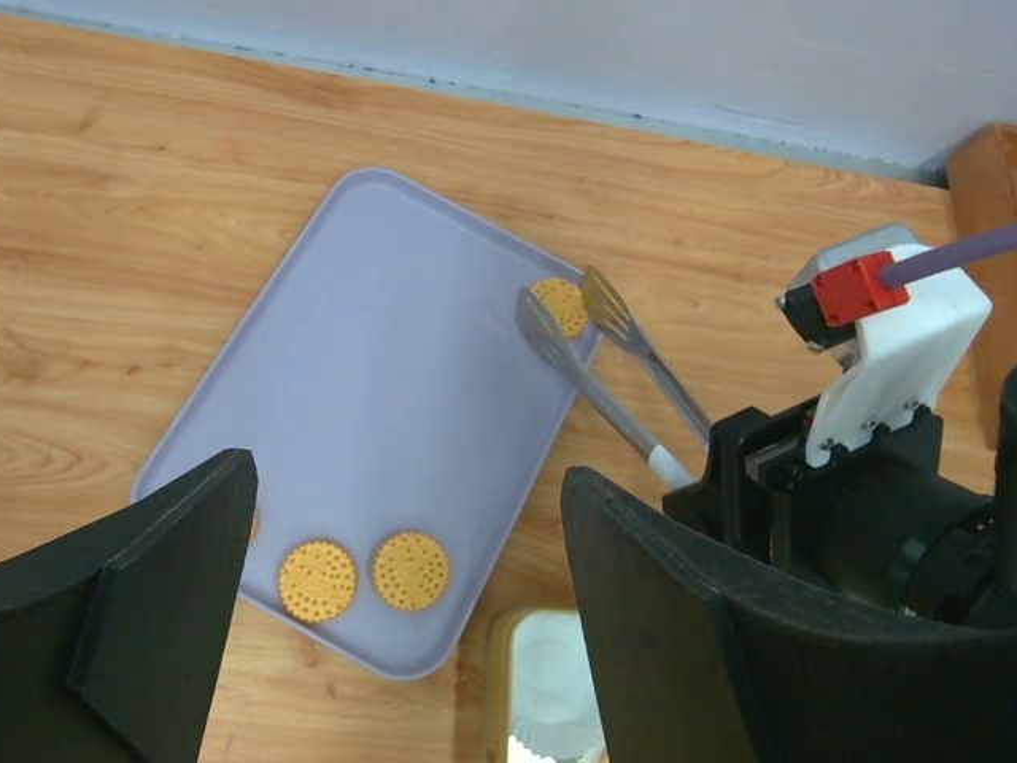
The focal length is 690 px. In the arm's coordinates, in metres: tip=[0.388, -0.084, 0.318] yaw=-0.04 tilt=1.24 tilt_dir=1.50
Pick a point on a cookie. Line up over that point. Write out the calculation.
Cookie: at (315, 580)
Where the gripper would land: (357, 587)
Offset right in the image ~ -0.026 m
Offset up in the image ~ 0.003 m
Image right, in the arm's axes = (cos(yaw), sin(yaw)) = (cos(-0.04), sin(-0.04)) = (0.999, -0.040)
Image up, in the arm's axes = (-sin(yaw), cos(yaw)) = (0.040, 0.999)
Move = offset right * image right + offset up * image up = -0.026 * (0.999, -0.040) + 0.003 * (0.040, 0.999) = (-0.026, 0.004) m
Target = tip + move = (0.388, -0.084) + (-0.026, 0.004) = (0.362, -0.080) m
Length of the move = sqrt((-0.026)**2 + 0.004**2) = 0.026 m
Lined up already (within 0.02 m)? 0.026 >= 0.02, so no
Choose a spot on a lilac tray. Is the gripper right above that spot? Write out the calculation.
Lilac tray: at (385, 393)
Where the gripper would land: (357, 587)
Offset right in the image ~ 0.012 m
Offset up in the image ~ 0.127 m
Image right, in the arm's axes = (cos(yaw), sin(yaw)) = (cos(-0.04), sin(-0.04)) = (0.999, -0.040)
Image up, in the arm's axes = (-sin(yaw), cos(yaw)) = (0.040, 0.999)
Move = offset right * image right + offset up * image up = 0.012 * (0.999, -0.040) + 0.127 * (0.040, 0.999) = (0.017, 0.126) m
Target = tip + move = (0.388, -0.084) + (0.017, 0.126) = (0.405, 0.042) m
Length of the move = sqrt(0.017**2 + 0.126**2) = 0.127 m
Lined up (within 0.02 m)? 0.127 >= 0.02, so no
